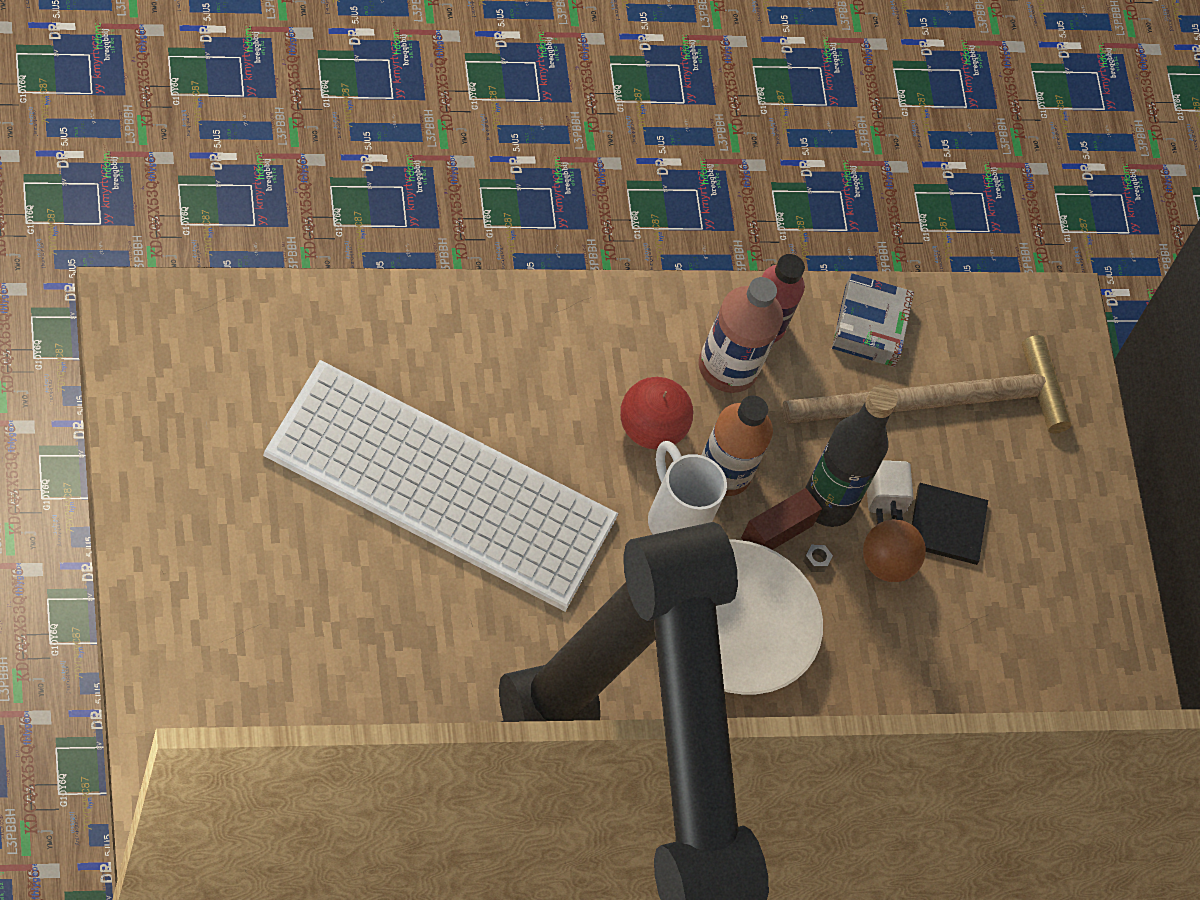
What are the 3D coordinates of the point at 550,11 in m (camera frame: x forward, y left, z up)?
(5.624, 0.066, 0.581)

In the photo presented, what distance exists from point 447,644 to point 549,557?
148 millimetres

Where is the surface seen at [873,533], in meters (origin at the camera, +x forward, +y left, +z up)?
(4.507, -0.290, -0.089)

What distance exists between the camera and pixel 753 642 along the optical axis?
4.47 metres

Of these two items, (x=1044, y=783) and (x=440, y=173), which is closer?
(x=1044, y=783)

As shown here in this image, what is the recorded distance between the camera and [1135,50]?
5.79 metres

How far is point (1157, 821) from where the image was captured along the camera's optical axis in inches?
165.73

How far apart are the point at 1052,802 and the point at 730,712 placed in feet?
1.40

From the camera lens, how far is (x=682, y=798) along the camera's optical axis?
3.74 meters

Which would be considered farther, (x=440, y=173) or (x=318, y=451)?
(x=440, y=173)

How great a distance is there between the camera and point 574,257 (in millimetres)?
5445

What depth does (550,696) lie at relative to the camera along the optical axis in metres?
4.11

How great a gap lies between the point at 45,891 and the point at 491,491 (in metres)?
0.81

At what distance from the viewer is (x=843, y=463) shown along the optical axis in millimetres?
4449

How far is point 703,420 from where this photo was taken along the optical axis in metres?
4.59

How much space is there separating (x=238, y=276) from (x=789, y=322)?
1.977ft

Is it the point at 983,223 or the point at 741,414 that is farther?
the point at 983,223
